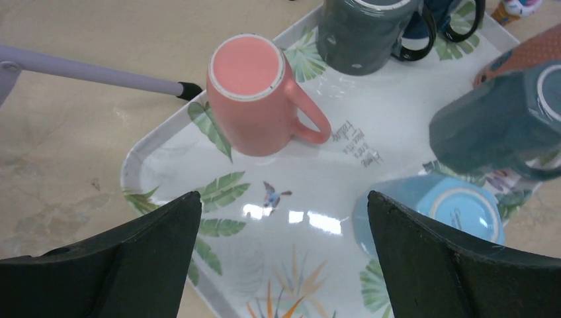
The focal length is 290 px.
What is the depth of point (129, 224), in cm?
10.1
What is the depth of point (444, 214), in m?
0.18
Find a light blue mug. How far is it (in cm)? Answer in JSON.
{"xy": [450, 209], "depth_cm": 18.6}
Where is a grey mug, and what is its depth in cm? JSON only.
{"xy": [364, 30], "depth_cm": 26.3}
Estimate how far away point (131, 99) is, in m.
0.32
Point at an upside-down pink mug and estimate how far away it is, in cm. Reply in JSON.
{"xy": [255, 93], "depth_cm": 20.6}
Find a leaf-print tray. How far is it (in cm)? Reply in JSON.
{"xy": [159, 156], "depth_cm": 29.9}
